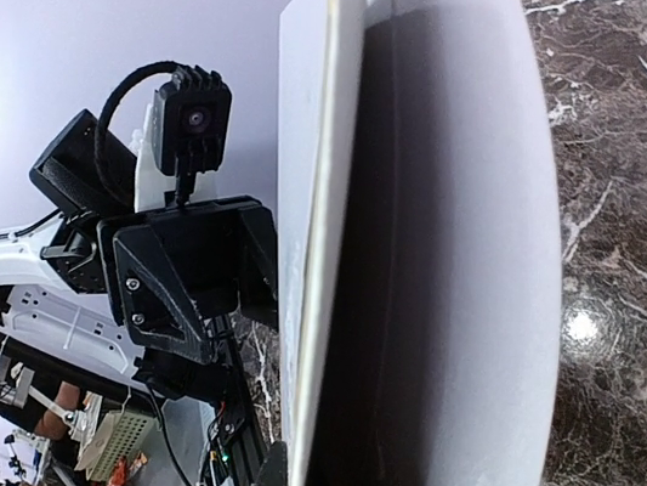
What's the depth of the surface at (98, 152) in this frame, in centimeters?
The depth is 24.2 cm.
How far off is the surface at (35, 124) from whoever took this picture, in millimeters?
541 mm from the camera.
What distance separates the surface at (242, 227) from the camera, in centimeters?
Around 23.3 cm.
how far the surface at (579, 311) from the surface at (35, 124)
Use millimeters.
739 mm
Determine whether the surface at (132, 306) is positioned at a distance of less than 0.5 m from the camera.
yes
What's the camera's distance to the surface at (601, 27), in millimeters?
300 mm.
